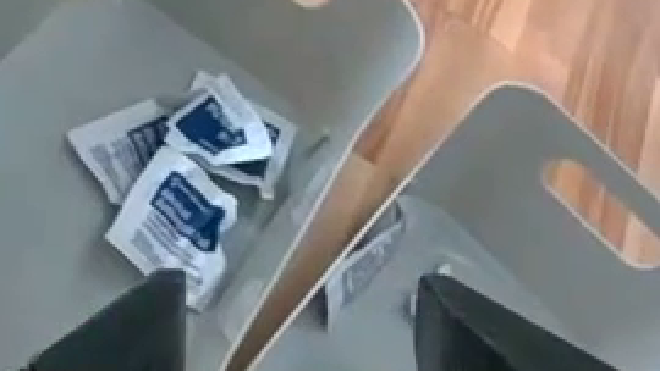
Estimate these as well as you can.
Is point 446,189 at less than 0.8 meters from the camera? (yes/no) yes
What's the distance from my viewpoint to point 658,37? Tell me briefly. Approximately 0.508 meters.
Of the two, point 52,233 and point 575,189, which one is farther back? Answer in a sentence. Point 575,189, it's more distant.
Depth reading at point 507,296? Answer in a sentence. It's 0.359 meters away.
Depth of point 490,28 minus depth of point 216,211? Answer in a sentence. Point 490,28 is 0.142 meters farther back.
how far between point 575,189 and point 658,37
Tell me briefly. About 0.151 meters, straight-line.
